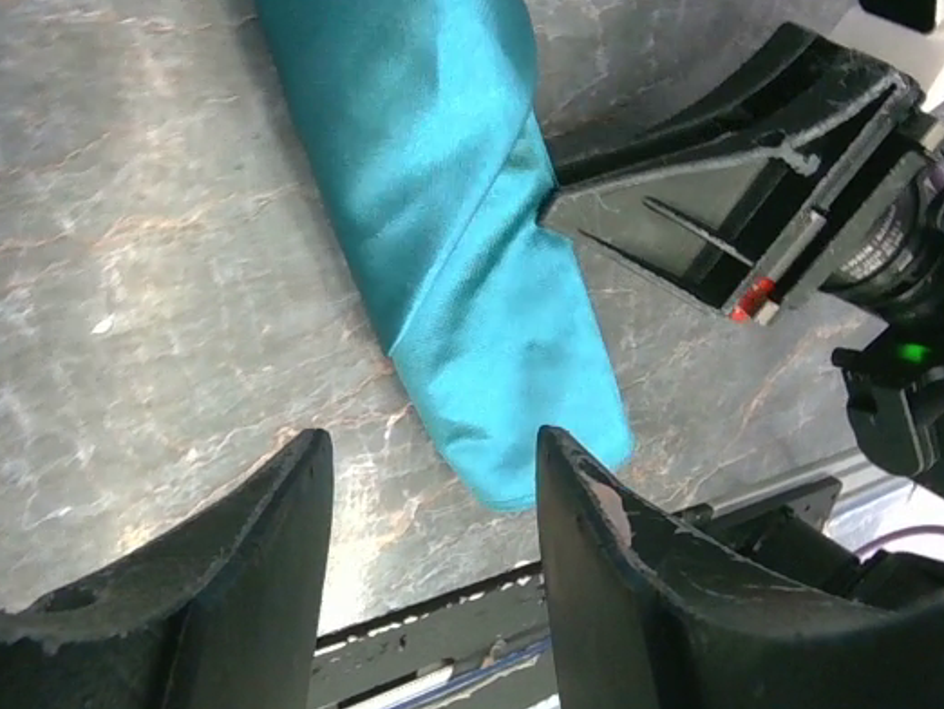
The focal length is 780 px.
[request] Robot, how far are your fingertips from the fabric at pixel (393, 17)?
(A) 0.213 m
(B) 0.362 m
(C) 0.125 m
[reply] C
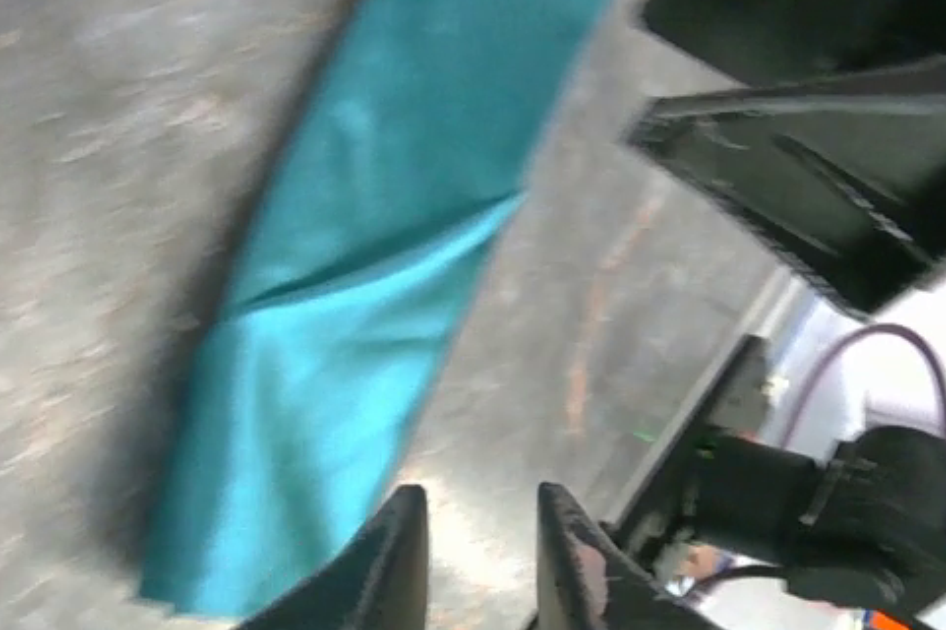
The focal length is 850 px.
[request] Robot, how far are your fingertips from the fabric at pixel (392, 199)?
(A) 0.132 m
(B) 0.081 m
(C) 0.349 m
(D) 0.215 m
[reply] A
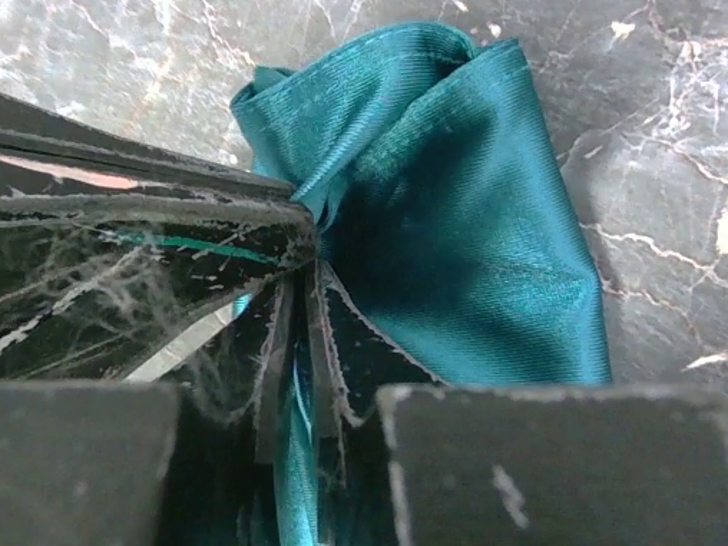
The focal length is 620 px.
[request] Robot, how far are your fingertips from the fabric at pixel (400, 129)?
(A) 0.021 m
(B) 0.010 m
(C) 0.045 m
(D) 0.096 m
[reply] C
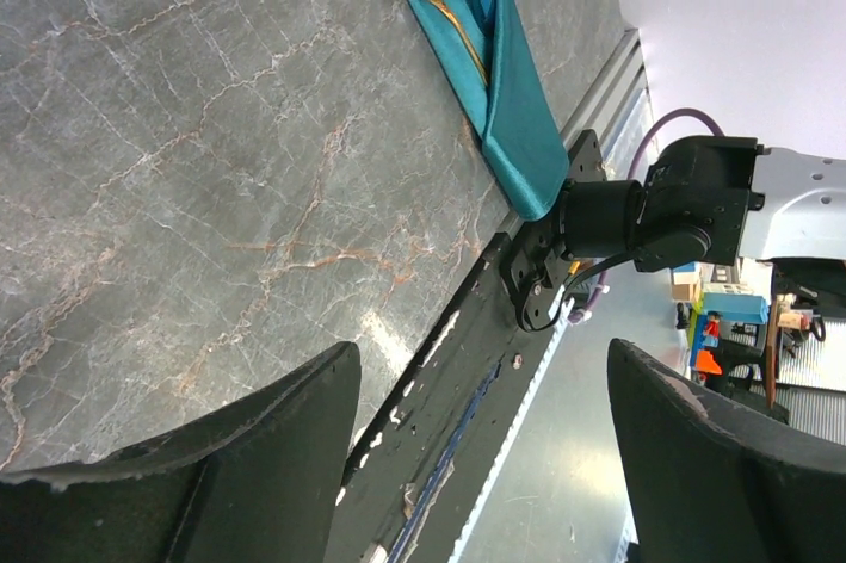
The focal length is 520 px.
[request] Robot, how far are your fingertips from the teal cloth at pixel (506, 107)?
(A) 0.338 m
(B) 0.153 m
(C) 0.227 m
[reply] C
